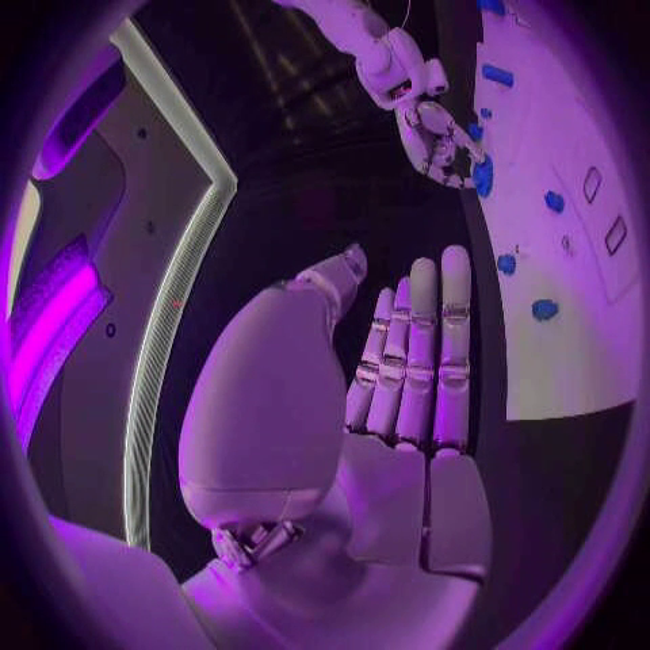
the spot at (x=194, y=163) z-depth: 1.24 m
